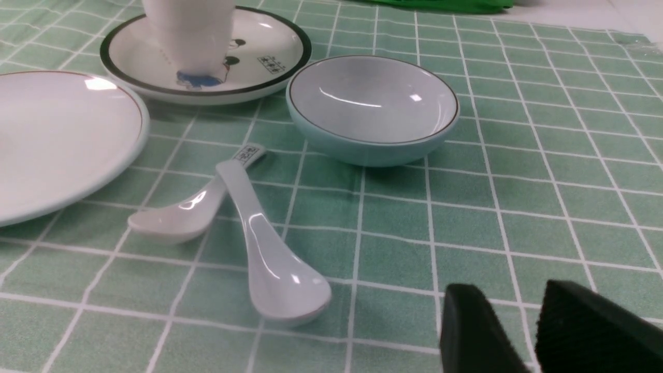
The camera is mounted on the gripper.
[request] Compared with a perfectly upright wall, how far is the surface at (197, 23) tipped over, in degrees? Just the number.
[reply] 14
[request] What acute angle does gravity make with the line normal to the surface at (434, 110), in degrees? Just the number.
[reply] 72
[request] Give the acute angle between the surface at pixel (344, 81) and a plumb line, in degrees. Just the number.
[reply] 2
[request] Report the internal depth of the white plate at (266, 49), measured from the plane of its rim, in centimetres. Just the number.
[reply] 1.8
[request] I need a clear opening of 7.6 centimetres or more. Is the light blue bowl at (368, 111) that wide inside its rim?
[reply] yep
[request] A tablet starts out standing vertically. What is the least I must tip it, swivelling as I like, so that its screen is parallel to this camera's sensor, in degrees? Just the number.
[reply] 41
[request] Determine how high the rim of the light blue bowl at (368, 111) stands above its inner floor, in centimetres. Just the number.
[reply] 4.4
